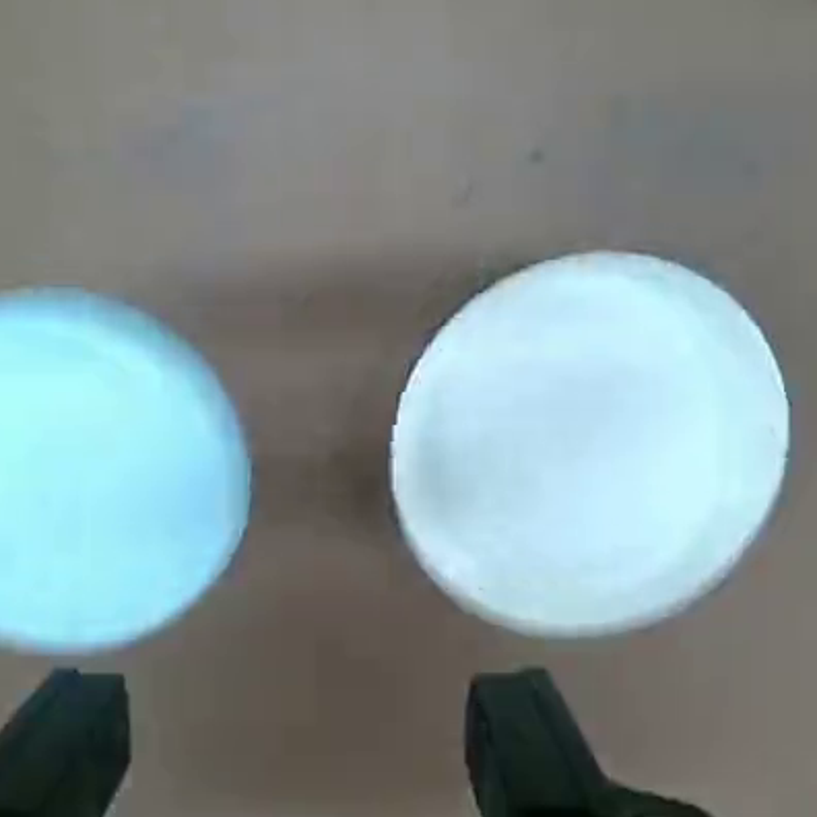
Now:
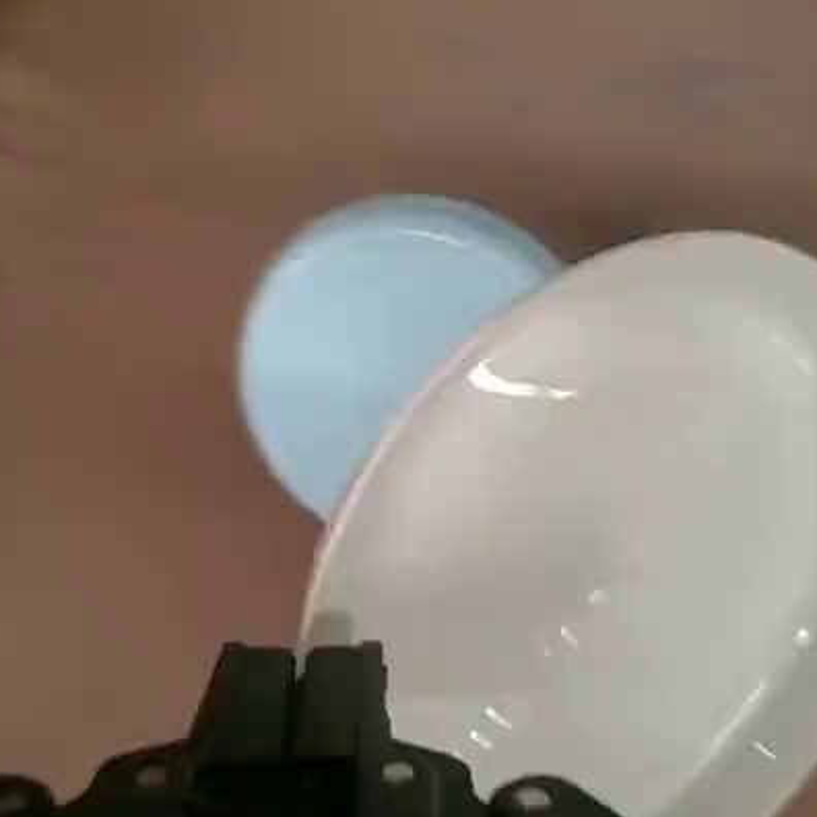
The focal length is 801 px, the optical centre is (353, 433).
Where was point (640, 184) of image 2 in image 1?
[185, 232]
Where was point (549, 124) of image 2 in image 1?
[87, 202]
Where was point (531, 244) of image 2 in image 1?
[107, 310]
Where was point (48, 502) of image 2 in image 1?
out of view
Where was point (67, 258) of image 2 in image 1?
out of view
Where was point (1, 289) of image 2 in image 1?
out of view
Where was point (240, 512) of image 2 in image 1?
out of view
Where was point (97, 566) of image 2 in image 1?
out of view
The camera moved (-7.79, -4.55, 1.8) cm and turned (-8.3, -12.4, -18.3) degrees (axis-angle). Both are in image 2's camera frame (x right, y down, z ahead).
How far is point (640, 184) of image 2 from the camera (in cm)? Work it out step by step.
Match in image 1: (185, 232)
Lens distortion: small
With the camera's turn undone = (185, 232) rotated by (8.3, 12.4, 18.3) degrees = (447, 91)
Parallax in x = 447 − 640 = -193 px
Pixels from centre = 447 − 353 = 94 px
Depth = (focal length × move right − pixels from centre × move ahead) / parallax = (801 × (-7.79) − 94 × 1.8) / (-193) = (-6239.79 − 169.2) / (-193) = -6408.99 / (-193) = 33.2 cm
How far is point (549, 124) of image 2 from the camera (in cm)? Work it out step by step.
Match in image 1: (87, 202)
Lens distortion: small
With the camera's turn undone = (87, 202) rotated by (8.3, 12.4, 18.3) degrees = (362, 35)
Parallax in x = 362 − 549 = -187 px
Pixels from centre = 362 − 353 = 9 px
Depth = (focal length × move right − pixels from centre × move ahead) / parallax = (801 × (-7.79) − 9 × 1.8) / (-187) = (-6239.79 − 16.2) / (-187) = -6255.99 / (-187) = 33.5 cm
